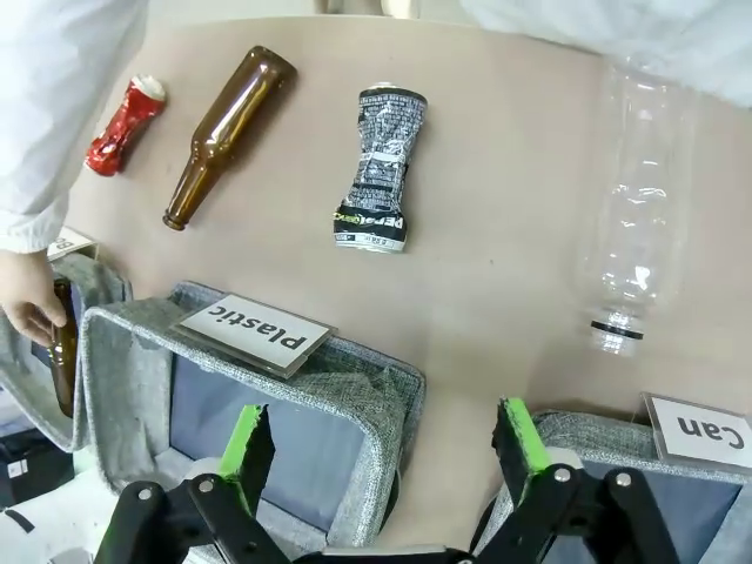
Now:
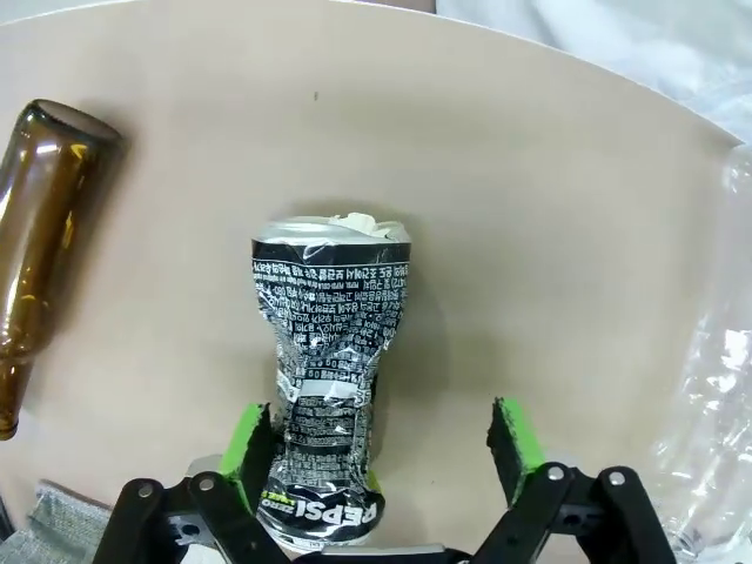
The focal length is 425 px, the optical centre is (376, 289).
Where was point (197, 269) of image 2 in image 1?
[329, 132]
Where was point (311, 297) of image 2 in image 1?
[383, 111]
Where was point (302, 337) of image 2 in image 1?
[375, 131]
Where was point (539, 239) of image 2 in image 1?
[501, 115]
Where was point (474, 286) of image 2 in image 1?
[467, 137]
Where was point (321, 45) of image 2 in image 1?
[396, 35]
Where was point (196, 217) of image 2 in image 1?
[332, 108]
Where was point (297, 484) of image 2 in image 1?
[362, 208]
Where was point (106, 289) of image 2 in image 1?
[274, 145]
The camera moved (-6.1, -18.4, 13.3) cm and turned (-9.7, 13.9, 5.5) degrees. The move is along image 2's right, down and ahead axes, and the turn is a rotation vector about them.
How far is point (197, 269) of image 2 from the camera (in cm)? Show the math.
Same point in image 1: (329, 132)
Lens distortion: too large to triangulate
Depth ≈ 18.3 cm
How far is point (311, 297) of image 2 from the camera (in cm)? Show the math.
Same point in image 1: (383, 111)
Lens distortion: too large to triangulate
Depth ≈ 13.7 cm
